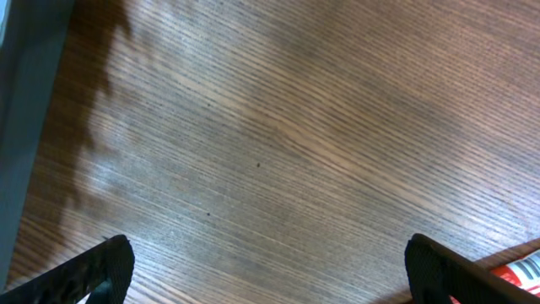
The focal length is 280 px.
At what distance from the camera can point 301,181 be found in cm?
16.5

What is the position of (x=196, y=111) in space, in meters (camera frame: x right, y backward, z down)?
(-0.044, -0.161, -0.025)

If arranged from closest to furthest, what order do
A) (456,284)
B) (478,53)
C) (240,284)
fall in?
(456,284), (478,53), (240,284)

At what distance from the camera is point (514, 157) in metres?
0.152

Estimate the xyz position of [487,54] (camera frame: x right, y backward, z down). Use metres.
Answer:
(0.115, -0.144, -0.052)

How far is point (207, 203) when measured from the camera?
6.79 inches

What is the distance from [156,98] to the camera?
16.2 centimetres

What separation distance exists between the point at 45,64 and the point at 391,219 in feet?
0.715

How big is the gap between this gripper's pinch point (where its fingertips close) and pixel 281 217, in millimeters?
76

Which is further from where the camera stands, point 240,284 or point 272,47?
point 240,284

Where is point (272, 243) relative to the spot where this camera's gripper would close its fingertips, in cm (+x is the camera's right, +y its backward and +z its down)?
(0.2, -7.9, 2.4)

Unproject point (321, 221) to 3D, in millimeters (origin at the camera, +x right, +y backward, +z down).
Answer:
(31, -169, 42)

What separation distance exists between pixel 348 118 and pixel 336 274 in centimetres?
9.9

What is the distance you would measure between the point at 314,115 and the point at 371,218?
72mm

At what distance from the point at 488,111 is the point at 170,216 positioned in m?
0.197

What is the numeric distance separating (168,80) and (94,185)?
85 millimetres

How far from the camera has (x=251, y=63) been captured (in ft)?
0.505

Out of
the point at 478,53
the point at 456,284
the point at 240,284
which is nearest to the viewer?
the point at 456,284

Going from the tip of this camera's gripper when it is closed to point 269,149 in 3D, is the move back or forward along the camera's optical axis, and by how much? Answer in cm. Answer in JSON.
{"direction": "forward", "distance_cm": 6.7}

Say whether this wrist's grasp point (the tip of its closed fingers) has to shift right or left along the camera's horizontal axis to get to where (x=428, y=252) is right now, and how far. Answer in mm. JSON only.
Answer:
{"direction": "right", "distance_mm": 49}

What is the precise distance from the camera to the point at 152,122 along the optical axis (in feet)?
0.541

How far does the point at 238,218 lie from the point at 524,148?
0.554 feet

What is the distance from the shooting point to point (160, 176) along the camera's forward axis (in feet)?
0.562

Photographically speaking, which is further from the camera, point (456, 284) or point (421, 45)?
point (421, 45)

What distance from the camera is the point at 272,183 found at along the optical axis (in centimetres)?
16.6

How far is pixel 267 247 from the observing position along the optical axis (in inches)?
6.88

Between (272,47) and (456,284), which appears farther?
(272,47)
